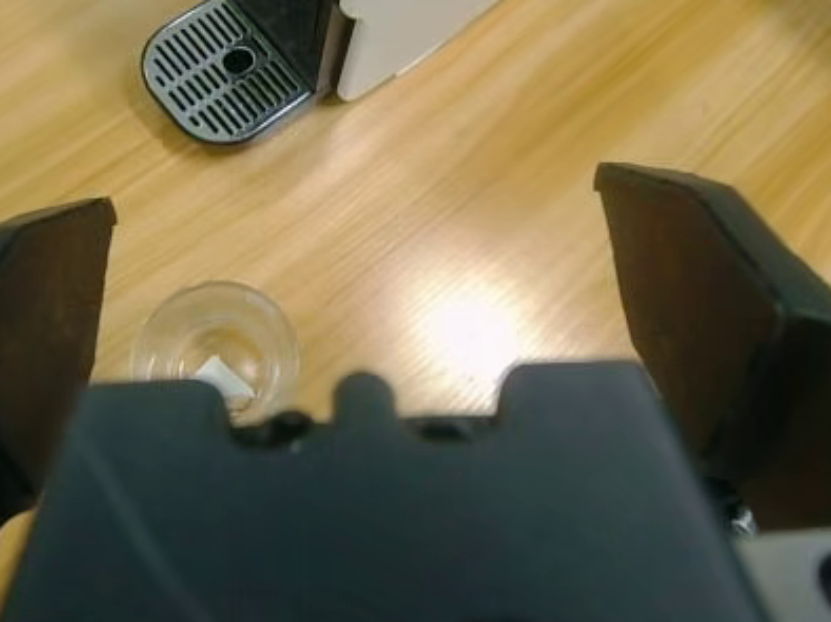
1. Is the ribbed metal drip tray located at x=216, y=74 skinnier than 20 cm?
Yes
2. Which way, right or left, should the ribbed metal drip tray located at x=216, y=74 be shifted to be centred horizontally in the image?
Right
